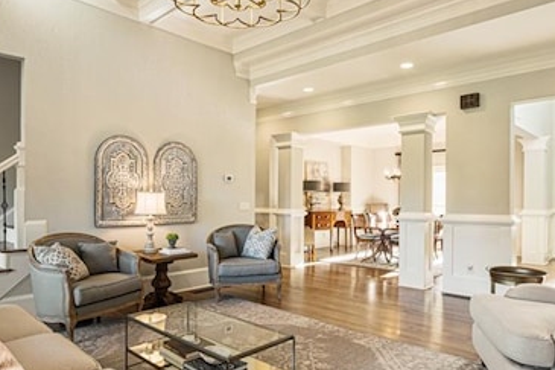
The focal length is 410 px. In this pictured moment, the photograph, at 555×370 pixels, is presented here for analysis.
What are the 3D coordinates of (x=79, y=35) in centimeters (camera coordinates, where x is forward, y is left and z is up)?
(444, 214, 160)

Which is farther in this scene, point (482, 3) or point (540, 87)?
point (540, 87)

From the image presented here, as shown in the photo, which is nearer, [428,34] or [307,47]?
[428,34]

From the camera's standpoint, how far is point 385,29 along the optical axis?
4.47 m

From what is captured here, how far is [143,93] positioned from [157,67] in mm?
390

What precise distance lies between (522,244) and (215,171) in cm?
628

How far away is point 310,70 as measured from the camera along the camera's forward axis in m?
5.38

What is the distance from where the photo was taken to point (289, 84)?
6.11 metres

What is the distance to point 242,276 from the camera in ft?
15.4

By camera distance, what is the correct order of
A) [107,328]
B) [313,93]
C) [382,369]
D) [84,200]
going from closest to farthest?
[382,369] → [107,328] → [84,200] → [313,93]

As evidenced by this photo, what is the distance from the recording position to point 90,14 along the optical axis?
4509mm

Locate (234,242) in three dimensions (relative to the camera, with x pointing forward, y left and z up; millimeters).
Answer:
(5283, 559, -763)

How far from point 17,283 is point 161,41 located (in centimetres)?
318

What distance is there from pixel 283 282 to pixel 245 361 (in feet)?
11.1

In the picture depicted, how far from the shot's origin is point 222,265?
465cm

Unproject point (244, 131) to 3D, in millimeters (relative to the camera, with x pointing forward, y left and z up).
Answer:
(6069, 500, 784)

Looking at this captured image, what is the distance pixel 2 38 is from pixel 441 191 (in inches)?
377

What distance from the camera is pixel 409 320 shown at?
409 centimetres

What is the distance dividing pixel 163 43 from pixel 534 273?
4762mm

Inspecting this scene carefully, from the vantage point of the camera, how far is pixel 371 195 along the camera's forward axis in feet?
36.2

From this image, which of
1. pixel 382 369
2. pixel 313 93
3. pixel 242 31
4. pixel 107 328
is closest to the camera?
pixel 382 369

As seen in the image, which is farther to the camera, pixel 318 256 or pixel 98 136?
pixel 318 256

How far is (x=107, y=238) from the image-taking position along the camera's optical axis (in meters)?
4.65
